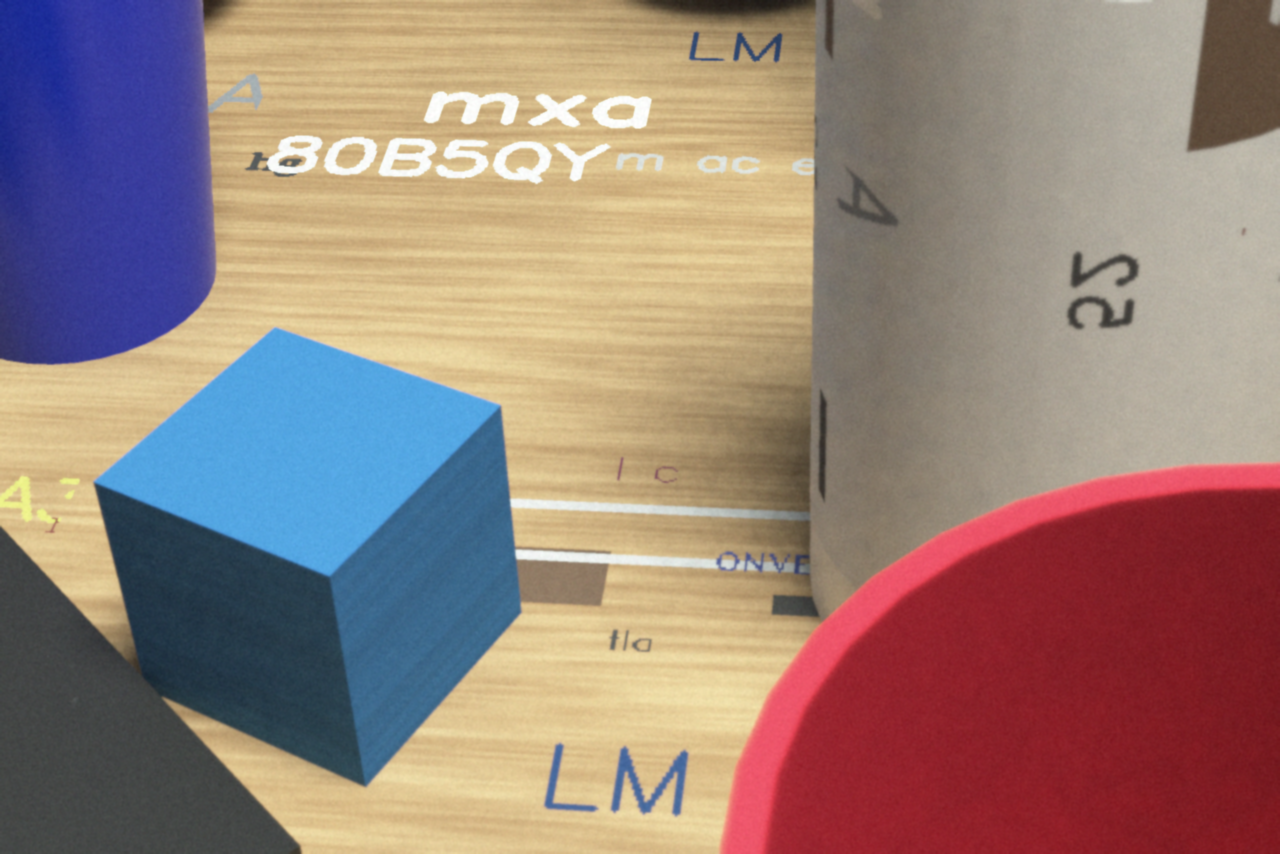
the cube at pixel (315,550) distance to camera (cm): 28.3
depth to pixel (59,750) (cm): 30.5
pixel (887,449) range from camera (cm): 28.8
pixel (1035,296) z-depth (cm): 26.1
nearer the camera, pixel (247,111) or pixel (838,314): pixel (838,314)
